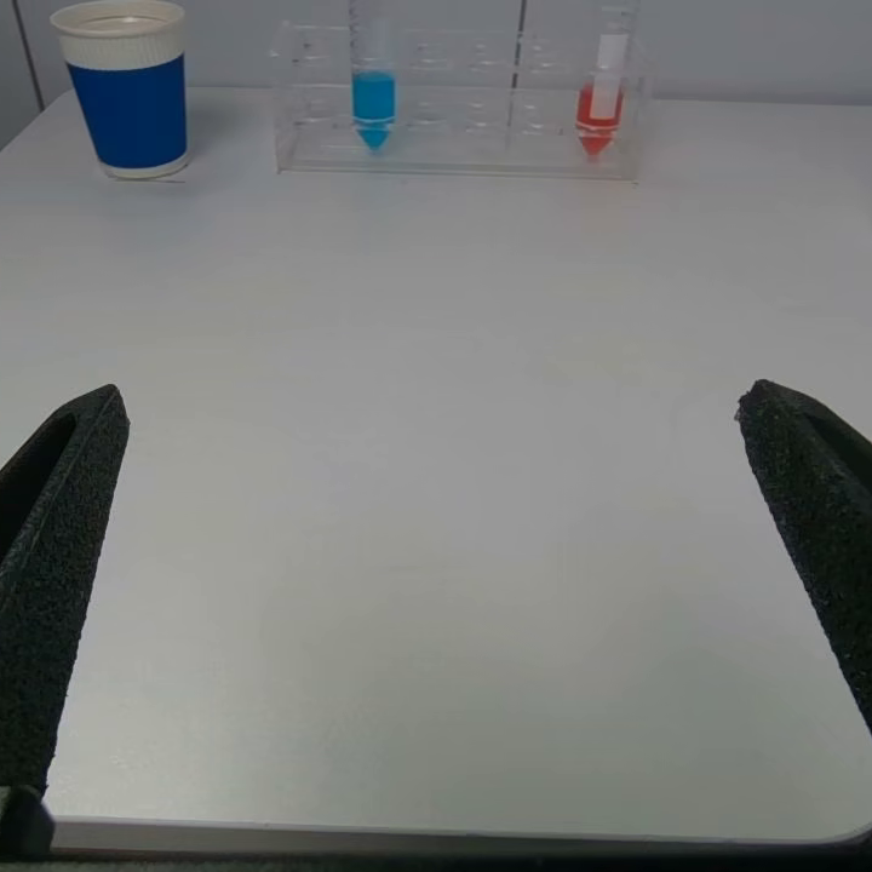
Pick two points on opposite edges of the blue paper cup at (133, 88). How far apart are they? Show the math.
True size ≈ 6.7 cm
Endpoints: (72, 90), (185, 87)
Apparent size = sqrt((185 - 72)^2 + (90 - 87)^2) = 113 px
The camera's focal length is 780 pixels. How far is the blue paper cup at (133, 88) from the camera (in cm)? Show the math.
Distance = focal length * true size / apparent size = 780 * 6.7 / 113 = 46.2 cm
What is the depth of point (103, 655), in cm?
24.5
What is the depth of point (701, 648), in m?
0.249
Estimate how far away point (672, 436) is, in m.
0.324
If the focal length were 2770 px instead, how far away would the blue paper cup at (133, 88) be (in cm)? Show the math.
Distance = focal length * true size / apparent size = 2770 * 6.7 / 113 = 164.2 cm
